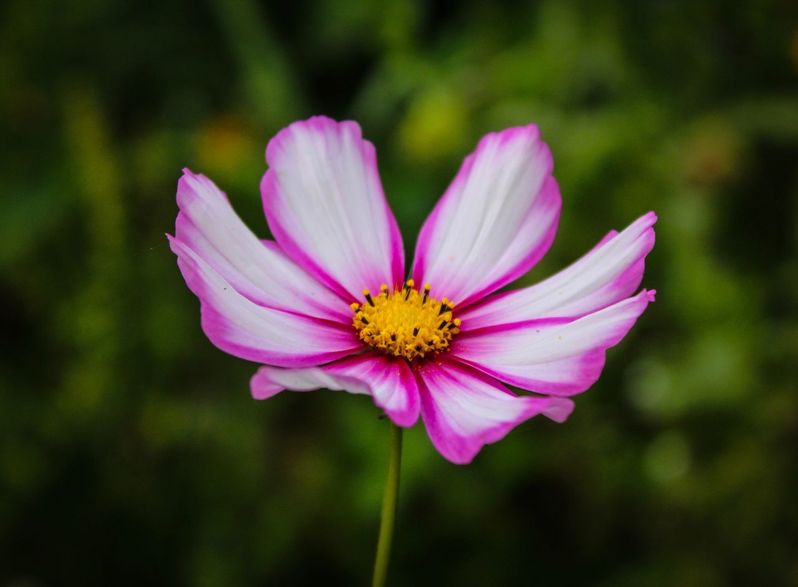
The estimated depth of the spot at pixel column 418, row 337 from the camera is 7.5 inches.
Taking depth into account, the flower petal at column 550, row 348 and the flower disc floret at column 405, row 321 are 1.0 inches apart.
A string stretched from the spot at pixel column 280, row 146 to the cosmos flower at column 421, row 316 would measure 1.3 inches.
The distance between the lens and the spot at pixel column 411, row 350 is 7.4 inches.
